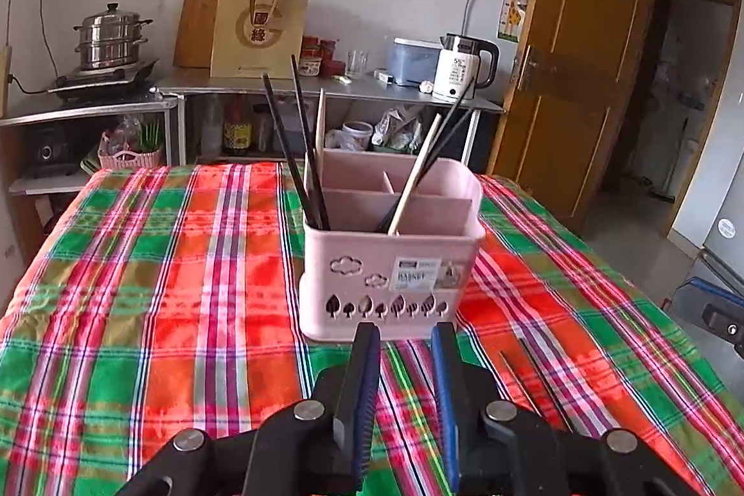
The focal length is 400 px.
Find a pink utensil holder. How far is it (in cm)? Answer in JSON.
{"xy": [405, 282], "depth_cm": 32.3}
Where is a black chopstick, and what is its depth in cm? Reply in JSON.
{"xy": [326, 224], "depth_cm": 31.3}
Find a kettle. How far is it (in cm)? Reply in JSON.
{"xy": [458, 67], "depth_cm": 125.0}
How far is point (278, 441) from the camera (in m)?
0.07
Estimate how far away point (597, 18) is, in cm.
135.0
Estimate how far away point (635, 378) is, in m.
0.34
